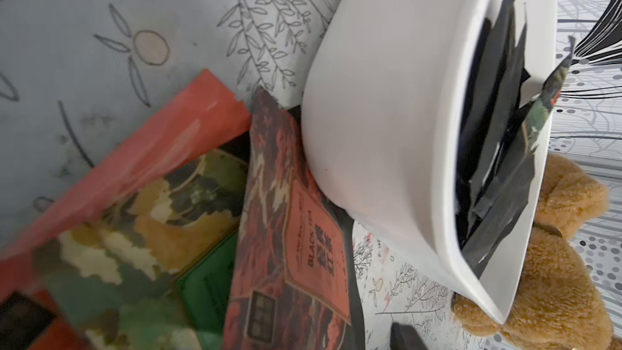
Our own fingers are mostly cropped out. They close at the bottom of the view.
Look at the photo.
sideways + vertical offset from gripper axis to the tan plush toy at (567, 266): The gripper should go 0.253 m right and 0.170 m down.
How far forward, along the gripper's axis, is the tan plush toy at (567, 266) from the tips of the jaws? The tan plush toy at (567, 266): 0.203 m.
